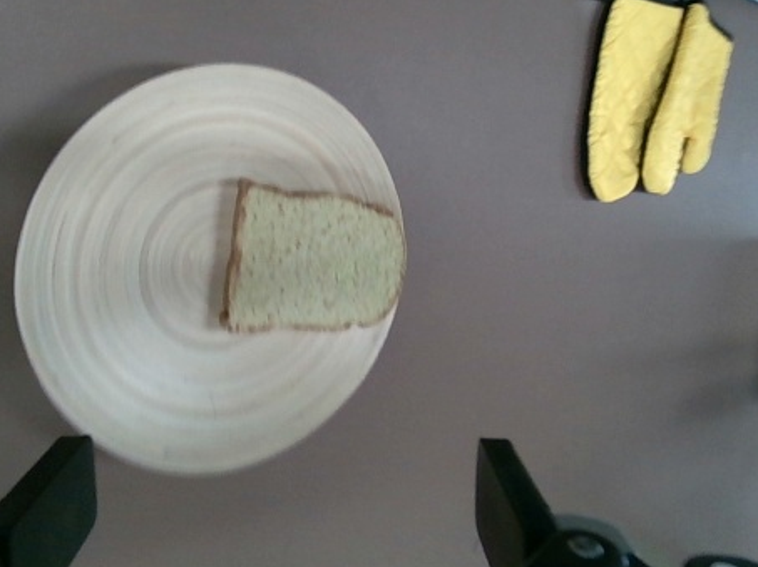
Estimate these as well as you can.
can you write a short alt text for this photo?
a slice of bread on a round pale plate, with yellow oven mitts off to the side on a greyish surface.
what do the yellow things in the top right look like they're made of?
they look like quilted fabric with dark trim.
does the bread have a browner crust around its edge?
yes, the crust is browner than the middle.
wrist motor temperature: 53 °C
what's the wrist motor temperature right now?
the wrist motor is at 53 °c.
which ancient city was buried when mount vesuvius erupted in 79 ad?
pompeii
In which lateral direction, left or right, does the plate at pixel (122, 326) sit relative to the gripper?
left
